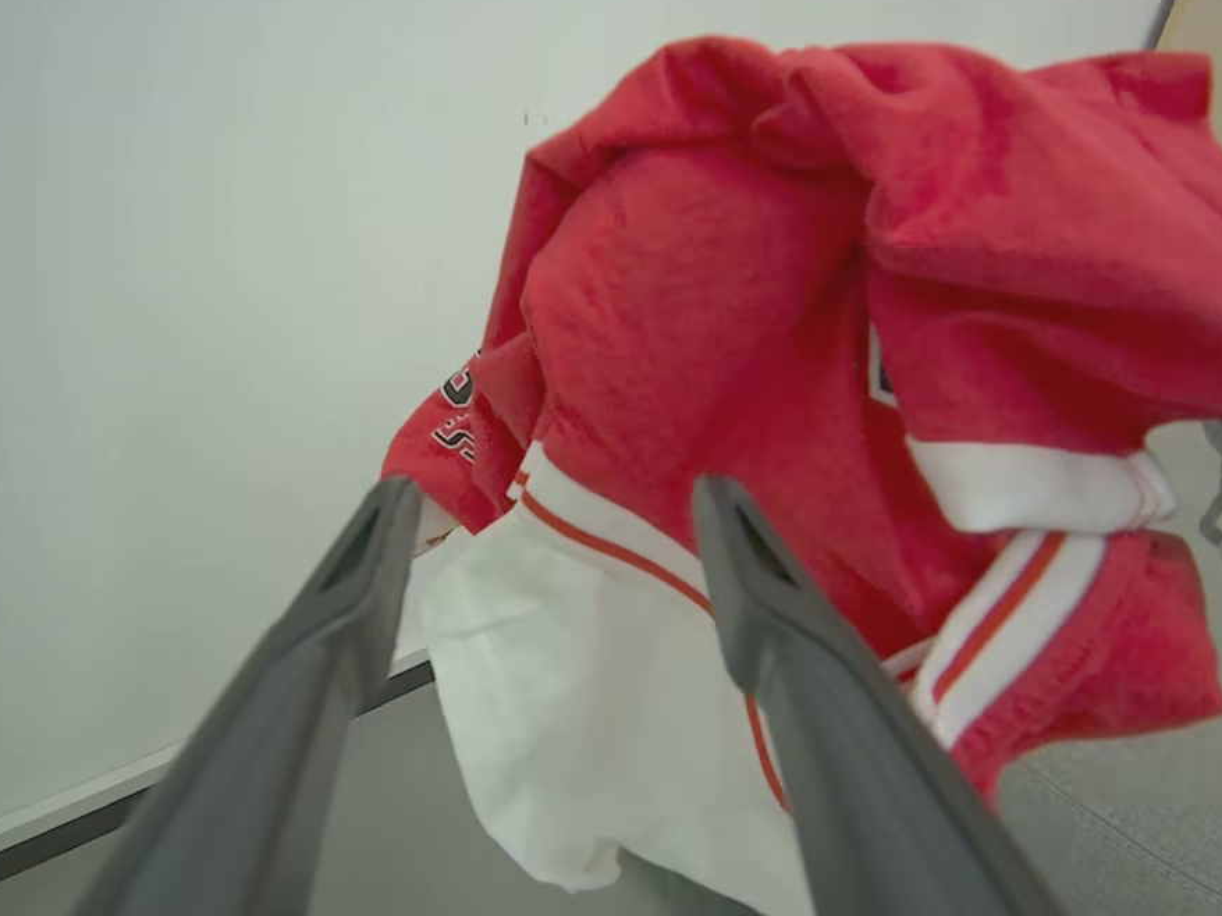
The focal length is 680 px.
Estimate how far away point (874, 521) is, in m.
0.135
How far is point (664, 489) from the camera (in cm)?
14.6
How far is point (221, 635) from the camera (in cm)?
56.0
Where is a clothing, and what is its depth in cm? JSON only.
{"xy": [732, 319], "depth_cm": 13.6}
